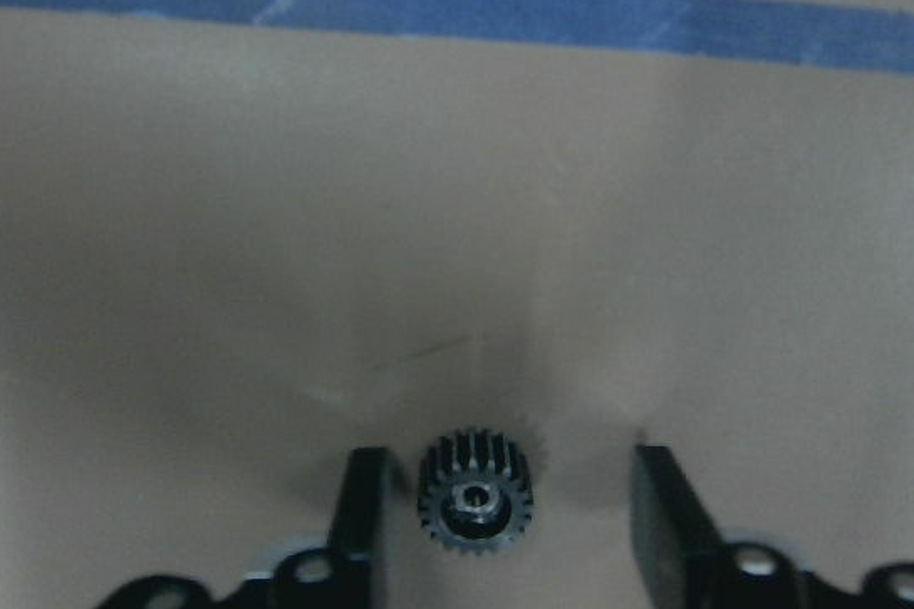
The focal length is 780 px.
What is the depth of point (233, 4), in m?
0.126
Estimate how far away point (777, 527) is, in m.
0.160
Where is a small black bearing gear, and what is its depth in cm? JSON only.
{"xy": [475, 497], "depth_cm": 14.8}
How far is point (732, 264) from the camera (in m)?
0.141
